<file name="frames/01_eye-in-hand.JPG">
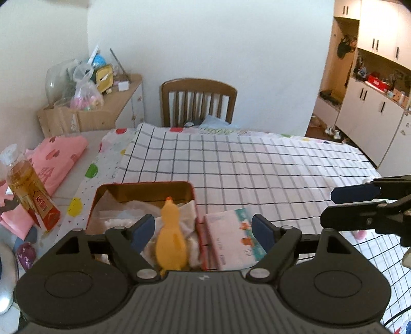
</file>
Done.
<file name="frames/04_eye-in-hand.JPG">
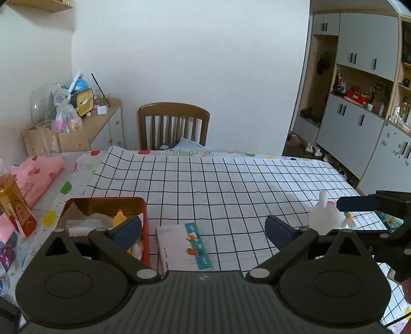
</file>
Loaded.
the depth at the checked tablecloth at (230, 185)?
around 55.0 centimeters
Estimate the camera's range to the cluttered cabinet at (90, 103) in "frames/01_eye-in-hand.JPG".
around 62.3 centimeters
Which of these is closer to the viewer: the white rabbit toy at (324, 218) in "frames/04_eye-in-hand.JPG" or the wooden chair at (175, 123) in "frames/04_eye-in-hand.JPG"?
the white rabbit toy
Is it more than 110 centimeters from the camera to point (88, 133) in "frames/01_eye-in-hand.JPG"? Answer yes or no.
no
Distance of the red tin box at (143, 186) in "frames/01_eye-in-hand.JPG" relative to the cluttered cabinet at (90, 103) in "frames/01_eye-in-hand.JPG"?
around 52.1 centimeters
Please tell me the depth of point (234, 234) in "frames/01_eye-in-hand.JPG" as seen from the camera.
around 31.7 centimeters
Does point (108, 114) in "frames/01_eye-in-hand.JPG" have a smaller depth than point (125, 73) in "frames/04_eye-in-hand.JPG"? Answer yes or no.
yes
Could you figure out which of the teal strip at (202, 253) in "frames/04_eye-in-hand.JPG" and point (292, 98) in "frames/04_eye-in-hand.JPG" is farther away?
point (292, 98) in "frames/04_eye-in-hand.JPG"
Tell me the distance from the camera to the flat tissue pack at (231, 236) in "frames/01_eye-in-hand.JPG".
around 31.4 centimeters
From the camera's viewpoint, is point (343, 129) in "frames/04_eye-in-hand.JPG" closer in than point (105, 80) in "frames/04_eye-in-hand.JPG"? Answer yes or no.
no
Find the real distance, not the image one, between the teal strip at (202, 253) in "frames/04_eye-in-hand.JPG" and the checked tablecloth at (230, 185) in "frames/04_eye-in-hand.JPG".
around 26.0 centimeters
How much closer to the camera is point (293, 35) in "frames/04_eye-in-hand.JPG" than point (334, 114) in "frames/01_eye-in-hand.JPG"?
126.5 centimeters
